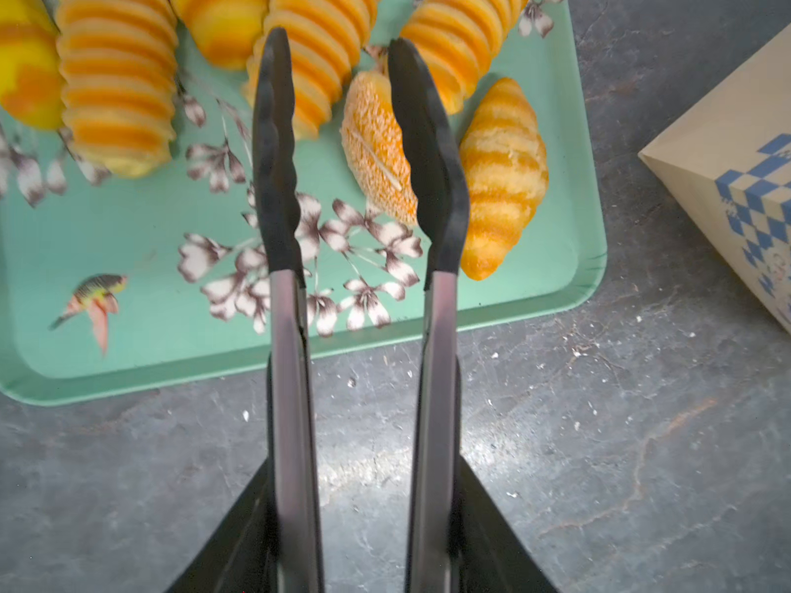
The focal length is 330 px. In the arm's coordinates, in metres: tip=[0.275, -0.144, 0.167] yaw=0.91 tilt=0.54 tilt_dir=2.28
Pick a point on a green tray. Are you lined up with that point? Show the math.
Green tray: at (113, 227)
Spot straight below the gripper: (332, 373)
Offset right in the picture ≈ -0.156 m
Offset up in the picture ≈ 0.099 m
Picture right, in the arm's axes = (cos(yaw), sin(yaw)) = (cos(0.91), sin(0.91)) = (0.614, 0.790)
Picture up, in the arm's axes = (-sin(yaw), cos(yaw)) = (-0.790, 0.614)
Move = offset right × picture right + offset up × picture up = -0.156 × (0.614, 0.790) + 0.099 × (-0.790, 0.614) = (-0.174, -0.062) m
Goal = tip + move = (0.275, -0.144) + (-0.174, -0.062) = (0.101, -0.206) m
Distance to move = √((-0.174)² + (-0.062)²) = 0.185 m
Lined up (within 0.02 m)? 0.185 ≥ 0.02, so no
